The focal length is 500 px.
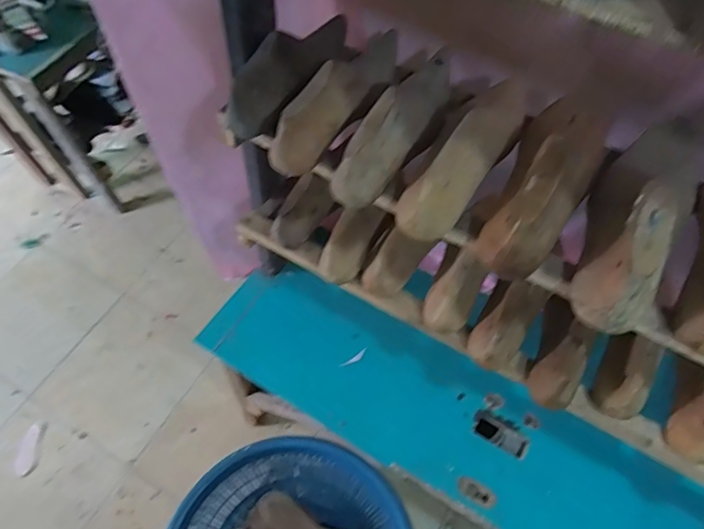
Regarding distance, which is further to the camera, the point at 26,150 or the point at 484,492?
the point at 26,150

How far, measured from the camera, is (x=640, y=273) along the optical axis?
1.224 ft

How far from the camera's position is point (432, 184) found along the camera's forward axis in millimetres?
435

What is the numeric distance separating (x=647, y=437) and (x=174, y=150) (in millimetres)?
726

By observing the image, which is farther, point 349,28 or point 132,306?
point 132,306

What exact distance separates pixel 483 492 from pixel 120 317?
1326 mm

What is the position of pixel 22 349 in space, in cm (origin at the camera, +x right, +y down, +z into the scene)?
(-105.6, 27.1, 158.5)

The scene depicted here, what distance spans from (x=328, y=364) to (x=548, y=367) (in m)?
0.418

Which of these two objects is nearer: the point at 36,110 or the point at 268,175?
the point at 268,175

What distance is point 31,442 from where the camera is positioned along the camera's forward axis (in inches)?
56.93

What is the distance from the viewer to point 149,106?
649 mm

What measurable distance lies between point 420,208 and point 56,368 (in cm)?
154.7

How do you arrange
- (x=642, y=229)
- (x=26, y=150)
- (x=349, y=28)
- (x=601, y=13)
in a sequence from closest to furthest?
(x=601, y=13)
(x=642, y=229)
(x=349, y=28)
(x=26, y=150)

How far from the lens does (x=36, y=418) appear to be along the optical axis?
147.7 cm

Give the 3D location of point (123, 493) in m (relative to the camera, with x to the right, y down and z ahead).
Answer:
(-0.623, 0.626, 1.353)

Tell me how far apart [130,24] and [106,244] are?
142.8 cm

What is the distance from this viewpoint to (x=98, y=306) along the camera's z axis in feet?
5.494

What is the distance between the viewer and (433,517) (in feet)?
4.289

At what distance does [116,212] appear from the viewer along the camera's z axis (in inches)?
73.84

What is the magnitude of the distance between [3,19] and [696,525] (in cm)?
186.5

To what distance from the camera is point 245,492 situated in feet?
2.904

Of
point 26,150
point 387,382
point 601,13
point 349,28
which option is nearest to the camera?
point 601,13

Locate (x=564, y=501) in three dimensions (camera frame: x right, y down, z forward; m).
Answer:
(0.335, 0.373, 0.780)
